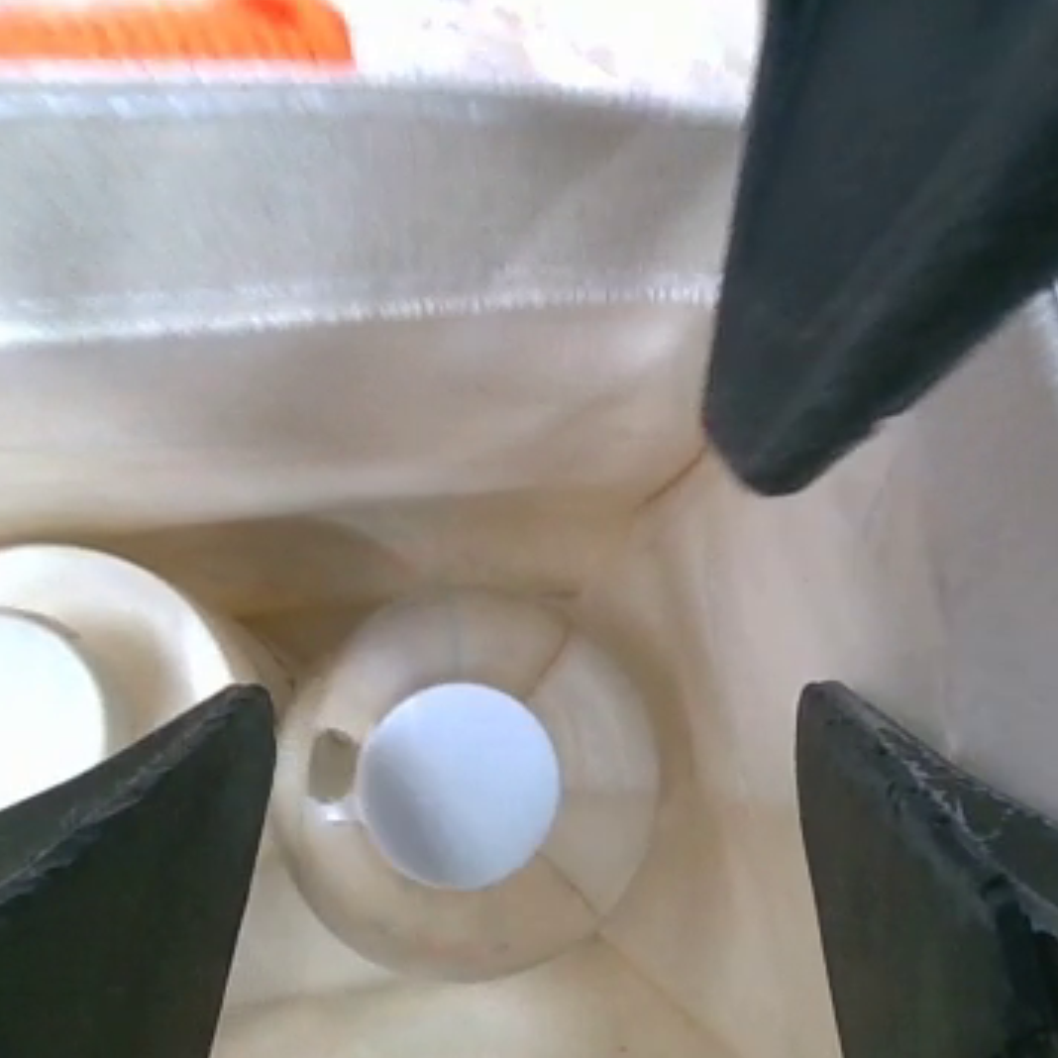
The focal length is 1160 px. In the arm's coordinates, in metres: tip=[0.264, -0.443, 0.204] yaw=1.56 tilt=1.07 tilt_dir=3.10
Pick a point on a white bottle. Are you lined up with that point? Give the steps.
White bottle: at (31, 658)
Where the gripper would land if it went straight down: (531, 725)
Error right in the image ≈ -0.077 m
Error up in the image ≈ 0.011 m
Image right, in the arm's axes = (cos(yaw), sin(yaw)) = (cos(1.56), sin(1.56)) = (0.011, 1.000)
Image up, in the arm's axes = (-sin(yaw), cos(yaw)) = (-1.000, 0.011)
Move = error right × image right + error up × image up = -0.077 × (0.011, 1.000) + 0.011 × (-1.000, 0.011) = (-0.012, -0.077) m
New position = tip + move = (0.264, -0.443) + (-0.012, -0.077) = (0.252, -0.520) m
Length of the move = √((-0.012)² + (-0.077)²) = 0.078 m
Lined up (within 0.02 m)? 0.078 ≥ 0.02, so no
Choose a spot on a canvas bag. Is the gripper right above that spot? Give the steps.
Canvas bag: at (328, 349)
Where the gripper would land if it went straight down: (531, 725)
Error right in the image ≈ -0.024 m
Error up in the image ≈ 0.040 m
Image right, in the arm's axes = (cos(yaw), sin(yaw)) = (cos(1.56), sin(1.56)) = (0.011, 1.000)
Image up, in the arm's axes = (-sin(yaw), cos(yaw)) = (-1.000, 0.011)
Move = error right × image right + error up × image up = -0.024 × (0.011, 1.000) + 0.040 × (-1.000, 0.011) = (-0.040, -0.024) m
New position = tip + move = (0.264, -0.443) + (-0.040, -0.024) = (0.224, -0.467) m
Length of the move = √((-0.040)² + (-0.024)²) = 0.047 m
Lined up (within 0.02 m)? 0.047 ≥ 0.02, so no
